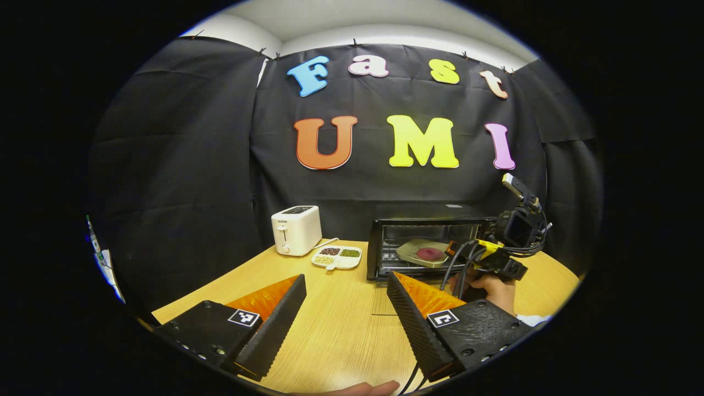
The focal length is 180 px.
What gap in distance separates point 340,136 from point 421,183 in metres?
0.438

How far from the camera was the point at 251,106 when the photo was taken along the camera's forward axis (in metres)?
0.651

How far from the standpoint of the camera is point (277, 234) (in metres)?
0.530

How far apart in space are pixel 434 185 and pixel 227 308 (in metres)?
0.812

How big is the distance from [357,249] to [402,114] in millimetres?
719

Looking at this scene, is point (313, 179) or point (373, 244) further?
point (313, 179)

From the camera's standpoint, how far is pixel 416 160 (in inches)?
29.15

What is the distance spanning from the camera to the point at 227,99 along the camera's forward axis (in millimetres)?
516

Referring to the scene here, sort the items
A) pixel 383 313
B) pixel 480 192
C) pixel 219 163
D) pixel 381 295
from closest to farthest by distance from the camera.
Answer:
pixel 383 313 → pixel 381 295 → pixel 219 163 → pixel 480 192

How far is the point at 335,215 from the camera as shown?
78.8cm

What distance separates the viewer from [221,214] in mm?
613

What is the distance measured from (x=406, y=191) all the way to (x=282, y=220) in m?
0.525

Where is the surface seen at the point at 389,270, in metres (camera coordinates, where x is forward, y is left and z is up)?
(0.404, -0.101, -0.200)

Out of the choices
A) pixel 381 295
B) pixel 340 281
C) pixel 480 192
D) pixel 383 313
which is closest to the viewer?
pixel 383 313

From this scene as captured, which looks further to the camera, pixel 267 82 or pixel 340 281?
pixel 267 82

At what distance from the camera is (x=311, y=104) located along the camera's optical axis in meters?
0.737

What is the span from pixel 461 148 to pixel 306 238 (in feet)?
2.611

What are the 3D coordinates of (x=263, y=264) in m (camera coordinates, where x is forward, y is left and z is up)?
(0.467, 0.267, -0.225)

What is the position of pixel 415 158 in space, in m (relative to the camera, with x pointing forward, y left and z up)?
(0.740, -0.299, 0.219)

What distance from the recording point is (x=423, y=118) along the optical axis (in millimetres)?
704

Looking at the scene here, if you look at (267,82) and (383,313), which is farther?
(267,82)

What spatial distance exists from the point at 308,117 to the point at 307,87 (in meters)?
0.223

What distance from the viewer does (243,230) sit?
72.6 centimetres
